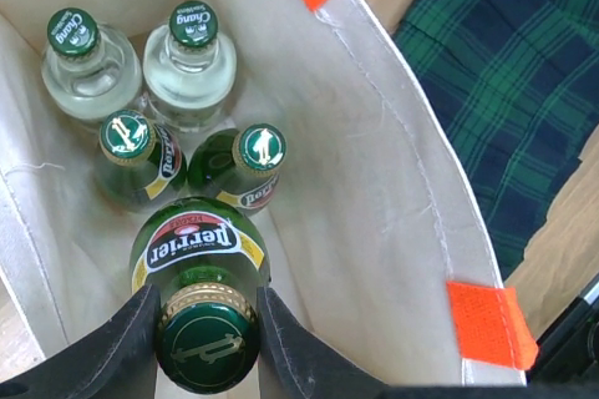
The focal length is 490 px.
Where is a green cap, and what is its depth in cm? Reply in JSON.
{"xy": [194, 21], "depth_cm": 27.1}
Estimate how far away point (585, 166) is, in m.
0.484
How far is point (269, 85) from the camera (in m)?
0.335
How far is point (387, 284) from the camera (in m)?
0.283
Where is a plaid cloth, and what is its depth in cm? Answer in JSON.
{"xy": [507, 38], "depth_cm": 43.8}
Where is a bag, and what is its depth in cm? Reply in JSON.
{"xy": [382, 262], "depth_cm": 28.4}
